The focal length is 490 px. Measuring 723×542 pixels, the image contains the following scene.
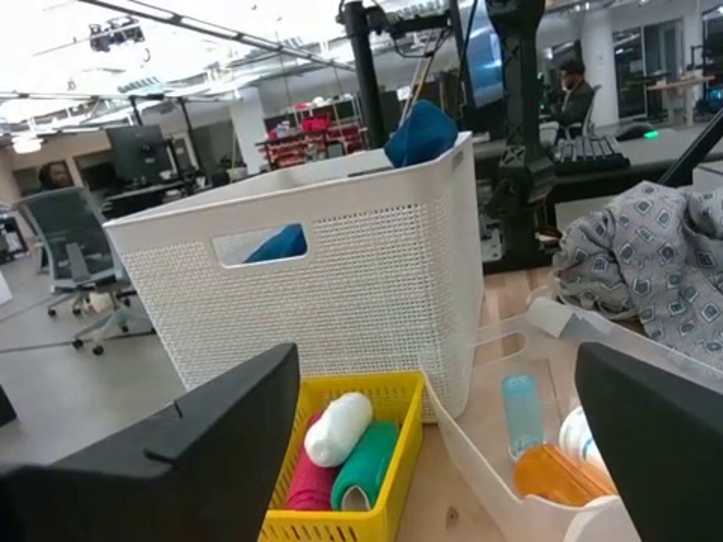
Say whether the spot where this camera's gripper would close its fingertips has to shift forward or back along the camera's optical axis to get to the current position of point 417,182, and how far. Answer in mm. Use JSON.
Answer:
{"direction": "forward", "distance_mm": 228}

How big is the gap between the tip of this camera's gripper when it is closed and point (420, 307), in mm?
267

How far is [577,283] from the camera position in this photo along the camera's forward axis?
51.7 centimetres

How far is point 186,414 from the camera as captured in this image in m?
0.072

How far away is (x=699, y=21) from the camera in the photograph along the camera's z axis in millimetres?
3906

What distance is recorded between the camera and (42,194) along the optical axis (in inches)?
129.99

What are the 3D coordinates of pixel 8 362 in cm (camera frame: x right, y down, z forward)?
(-254.1, 65.8, 367.0)

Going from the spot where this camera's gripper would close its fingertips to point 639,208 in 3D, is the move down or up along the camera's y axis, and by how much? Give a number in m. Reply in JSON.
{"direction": "up", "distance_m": 0.088}

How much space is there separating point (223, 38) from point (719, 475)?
545.8 centimetres

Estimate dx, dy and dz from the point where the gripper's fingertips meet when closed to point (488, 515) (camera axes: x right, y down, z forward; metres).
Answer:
(0.063, 0.135, 0.193)

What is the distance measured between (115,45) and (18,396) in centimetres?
349.8

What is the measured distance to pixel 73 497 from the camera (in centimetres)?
4.5

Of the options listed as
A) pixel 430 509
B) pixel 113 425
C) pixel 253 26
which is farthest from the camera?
pixel 253 26

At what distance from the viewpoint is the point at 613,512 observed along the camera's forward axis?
215 millimetres

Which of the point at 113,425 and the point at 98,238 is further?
the point at 98,238

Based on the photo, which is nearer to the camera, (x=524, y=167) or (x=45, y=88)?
(x=524, y=167)

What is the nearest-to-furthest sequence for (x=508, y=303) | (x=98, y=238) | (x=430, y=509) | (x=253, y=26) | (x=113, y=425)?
1. (x=430, y=509)
2. (x=508, y=303)
3. (x=113, y=425)
4. (x=98, y=238)
5. (x=253, y=26)

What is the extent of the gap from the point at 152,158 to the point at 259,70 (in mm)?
1637

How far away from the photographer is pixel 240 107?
16.988ft

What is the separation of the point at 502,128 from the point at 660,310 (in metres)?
0.963

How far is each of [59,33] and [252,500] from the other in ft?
19.746

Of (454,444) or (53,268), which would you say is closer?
(454,444)

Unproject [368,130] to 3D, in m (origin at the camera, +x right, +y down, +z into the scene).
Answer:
(0.020, -0.359, 1.247)

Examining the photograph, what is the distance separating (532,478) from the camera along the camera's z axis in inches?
10.90

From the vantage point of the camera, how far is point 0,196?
5.343 metres

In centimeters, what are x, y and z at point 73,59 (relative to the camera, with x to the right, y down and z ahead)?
(-279.7, -206.2, 493.3)

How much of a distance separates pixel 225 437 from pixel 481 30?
46.06 inches
